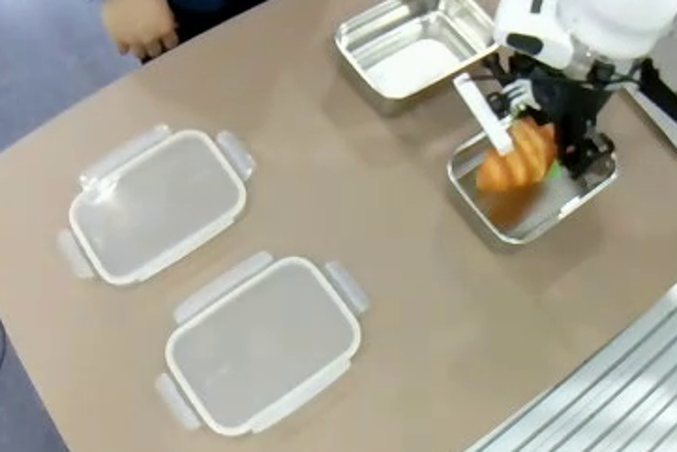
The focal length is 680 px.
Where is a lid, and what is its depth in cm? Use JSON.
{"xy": [165, 194], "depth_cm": 73.3}
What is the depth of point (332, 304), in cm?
71.9
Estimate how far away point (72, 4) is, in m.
1.838
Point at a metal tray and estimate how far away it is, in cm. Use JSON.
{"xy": [406, 45], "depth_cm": 82.6}
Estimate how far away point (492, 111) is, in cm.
55.8
